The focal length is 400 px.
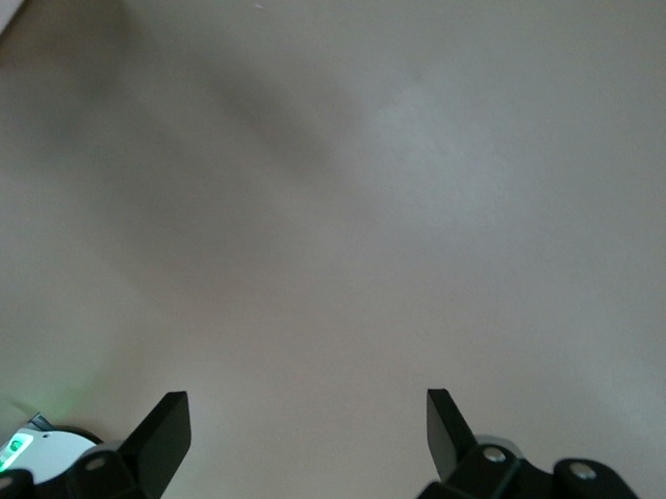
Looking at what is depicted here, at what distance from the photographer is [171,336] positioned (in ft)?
1.744

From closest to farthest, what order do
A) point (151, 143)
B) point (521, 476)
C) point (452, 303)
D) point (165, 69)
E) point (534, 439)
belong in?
point (521, 476)
point (165, 69)
point (151, 143)
point (452, 303)
point (534, 439)

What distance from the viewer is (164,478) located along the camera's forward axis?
12.6cm

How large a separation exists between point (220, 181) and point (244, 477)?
0.458 metres

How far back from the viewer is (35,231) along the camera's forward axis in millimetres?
488

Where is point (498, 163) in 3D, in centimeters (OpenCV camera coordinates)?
(17.7, -9.5, 43.5)

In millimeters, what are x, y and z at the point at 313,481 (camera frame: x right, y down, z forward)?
(-33, 353, 612)

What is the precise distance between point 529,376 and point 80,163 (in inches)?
24.12

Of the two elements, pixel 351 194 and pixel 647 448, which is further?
pixel 647 448

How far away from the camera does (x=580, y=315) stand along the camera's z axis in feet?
1.619

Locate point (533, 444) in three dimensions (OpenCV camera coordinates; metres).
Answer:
(0.281, 0.275, 0.567)

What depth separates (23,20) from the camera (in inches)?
16.07

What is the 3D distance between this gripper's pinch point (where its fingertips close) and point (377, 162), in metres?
0.323

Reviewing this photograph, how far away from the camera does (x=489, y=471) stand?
97 millimetres

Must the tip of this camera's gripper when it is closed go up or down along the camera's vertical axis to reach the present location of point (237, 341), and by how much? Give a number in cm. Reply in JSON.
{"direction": "down", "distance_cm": 5.9}

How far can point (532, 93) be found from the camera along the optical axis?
0.409m

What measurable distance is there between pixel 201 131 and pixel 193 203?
8.3cm

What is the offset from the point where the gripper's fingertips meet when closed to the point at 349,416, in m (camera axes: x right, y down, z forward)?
(0.030, 0.173, 0.401)

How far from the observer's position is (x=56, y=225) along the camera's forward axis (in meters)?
0.484

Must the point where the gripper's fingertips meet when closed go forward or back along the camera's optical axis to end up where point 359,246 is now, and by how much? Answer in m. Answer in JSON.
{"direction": "forward", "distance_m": 0.312}

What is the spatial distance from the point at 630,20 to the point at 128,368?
0.707m

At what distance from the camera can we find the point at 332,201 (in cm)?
45.8

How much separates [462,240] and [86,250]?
0.456 meters

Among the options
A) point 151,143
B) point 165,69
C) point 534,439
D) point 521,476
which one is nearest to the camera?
point 521,476

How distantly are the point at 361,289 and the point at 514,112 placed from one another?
258 mm

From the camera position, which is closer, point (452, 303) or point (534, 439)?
point (452, 303)

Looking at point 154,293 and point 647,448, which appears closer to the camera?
point 154,293
